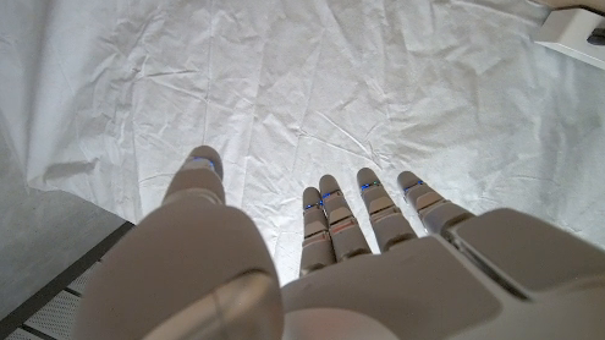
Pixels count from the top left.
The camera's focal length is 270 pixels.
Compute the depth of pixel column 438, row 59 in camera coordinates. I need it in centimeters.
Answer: around 51.4 centimeters
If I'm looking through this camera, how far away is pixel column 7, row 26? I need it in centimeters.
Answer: around 69.9 centimeters
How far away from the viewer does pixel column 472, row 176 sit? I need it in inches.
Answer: around 22.0 inches
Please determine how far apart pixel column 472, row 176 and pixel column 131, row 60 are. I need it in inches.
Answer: around 31.6 inches
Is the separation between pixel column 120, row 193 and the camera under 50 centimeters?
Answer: no
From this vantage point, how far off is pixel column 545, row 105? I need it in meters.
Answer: around 0.493 meters
